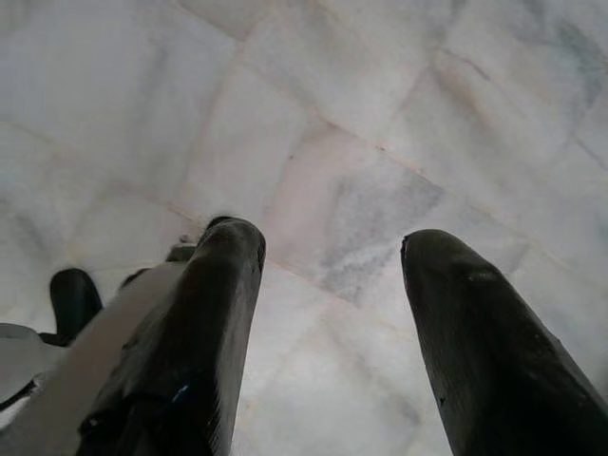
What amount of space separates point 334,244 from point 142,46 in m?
0.46

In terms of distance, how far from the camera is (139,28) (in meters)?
0.62

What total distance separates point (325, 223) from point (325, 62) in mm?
274

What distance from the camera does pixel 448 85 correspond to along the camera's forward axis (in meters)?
0.67

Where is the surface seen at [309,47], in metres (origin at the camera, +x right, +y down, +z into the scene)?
(0.014, -0.299, 0.644)

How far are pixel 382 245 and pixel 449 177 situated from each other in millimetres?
171

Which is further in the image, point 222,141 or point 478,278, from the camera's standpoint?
point 222,141

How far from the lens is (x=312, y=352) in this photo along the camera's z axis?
0.68 metres

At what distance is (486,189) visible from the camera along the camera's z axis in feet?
2.23

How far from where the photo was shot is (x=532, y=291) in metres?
0.70

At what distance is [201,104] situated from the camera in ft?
2.08

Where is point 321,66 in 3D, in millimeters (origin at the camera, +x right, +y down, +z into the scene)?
(35, -267, 648)

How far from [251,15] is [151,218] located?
376 millimetres

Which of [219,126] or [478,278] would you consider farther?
[219,126]

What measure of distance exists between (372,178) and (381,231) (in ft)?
0.31

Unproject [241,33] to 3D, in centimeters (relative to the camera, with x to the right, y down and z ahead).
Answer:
(-9.8, -31.7, 63.4)

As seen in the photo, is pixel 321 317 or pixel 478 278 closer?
pixel 478 278

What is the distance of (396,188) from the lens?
66.7cm

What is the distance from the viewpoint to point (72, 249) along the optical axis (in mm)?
635

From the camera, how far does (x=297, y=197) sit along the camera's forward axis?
0.65m

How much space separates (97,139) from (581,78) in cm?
85.6
